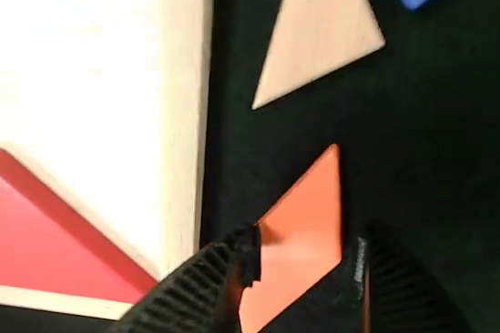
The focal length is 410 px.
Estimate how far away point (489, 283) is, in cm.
13.7
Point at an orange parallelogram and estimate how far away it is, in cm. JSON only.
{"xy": [296, 242], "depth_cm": 12.6}
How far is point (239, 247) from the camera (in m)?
0.115
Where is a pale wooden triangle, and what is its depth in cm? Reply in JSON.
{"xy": [318, 33], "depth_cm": 9.7}
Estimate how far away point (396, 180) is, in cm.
12.1
